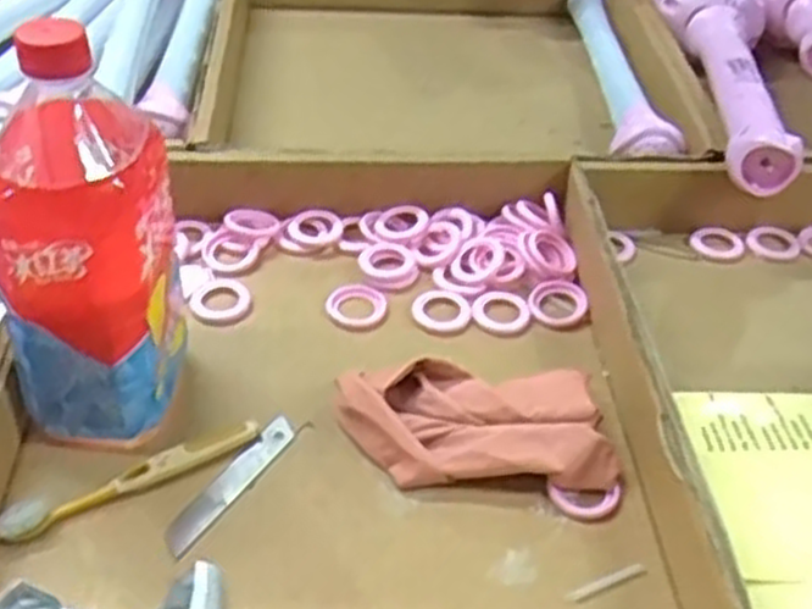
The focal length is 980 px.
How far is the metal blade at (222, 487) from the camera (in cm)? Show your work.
Opposite edges: (289, 422), (167, 548)
Real size: about 9.1 cm
Apparent size = sqrt((289 - 167)^2 + (548 - 422)^2) = 175 px
Depth = focal length * real size / apparent size = 980 * 9.1 / 175 = 51.0 cm
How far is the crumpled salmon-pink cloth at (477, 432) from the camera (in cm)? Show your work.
Opposite edges: (340, 423), (599, 425)
Real size: about 14.1 cm
Apparent size = sqrt((599 - 340)^2 + (425 - 423)^2) = 259 px
Depth = focal length * real size / apparent size = 980 * 14.1 / 259 = 53.4 cm
